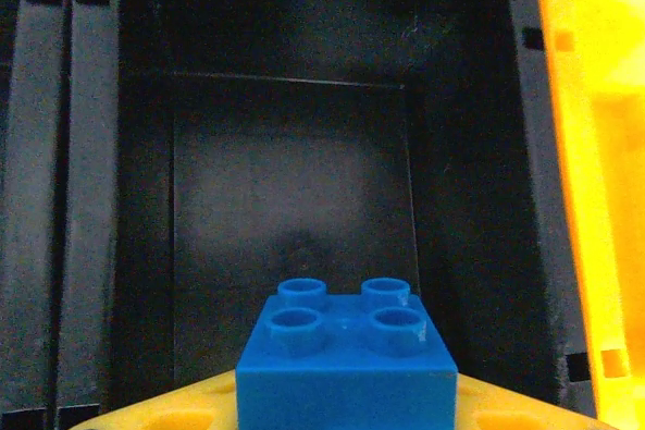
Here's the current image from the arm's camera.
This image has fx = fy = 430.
(1) Would the gripper come within 41 mm of the black bin at <288, 197> if it went straight ahead? Write 1 for yes and 0 for no.
Solution: 1
(2) To bring the blue brick at <346, 392> over to the black bin at <288, 197>, does the robot need to move it down or up in the image?
Solution: up
(3) Thinking about the black bin at <288, 197>, would the blue brick at <346, 392> need to go farther away from the camera or closer to the camera to end up in the same spot?
Solution: farther
